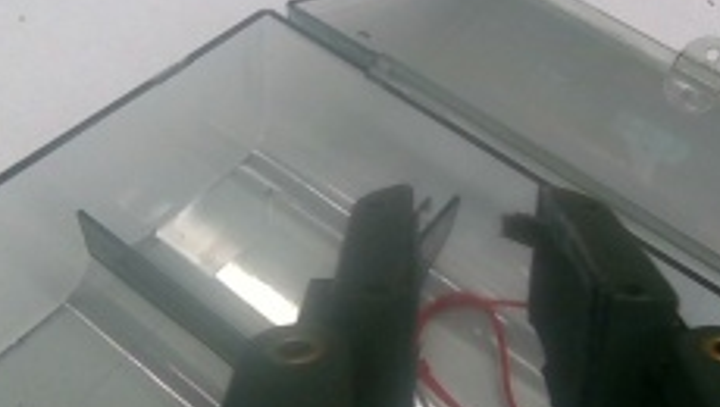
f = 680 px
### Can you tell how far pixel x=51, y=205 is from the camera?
5.6 in.

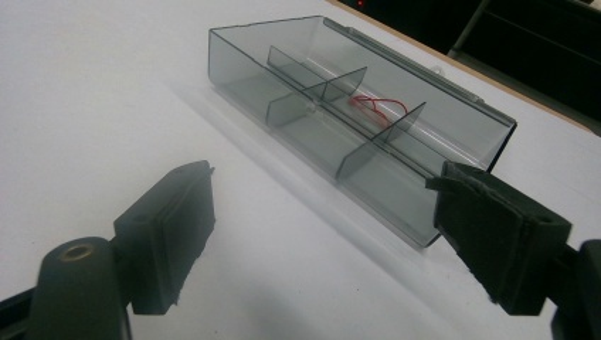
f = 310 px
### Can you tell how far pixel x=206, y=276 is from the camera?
5.2 in.

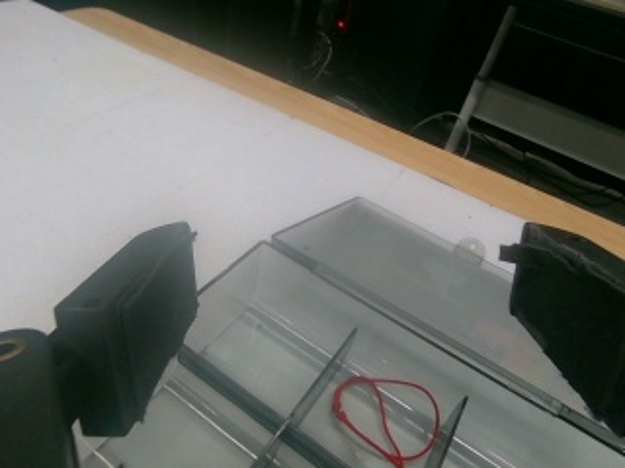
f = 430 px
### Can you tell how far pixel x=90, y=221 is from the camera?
10.6 in.

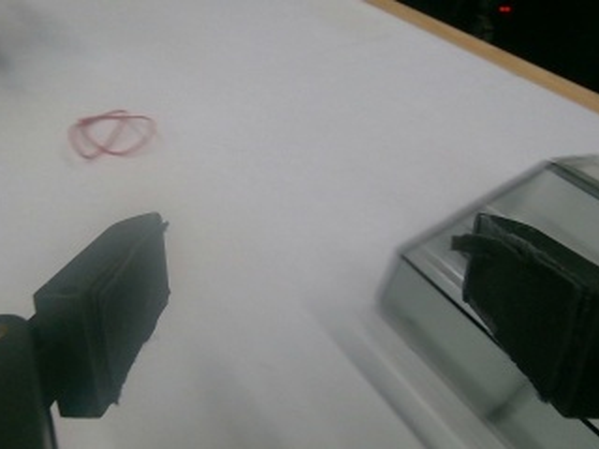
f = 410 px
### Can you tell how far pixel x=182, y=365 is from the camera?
6.2 in.

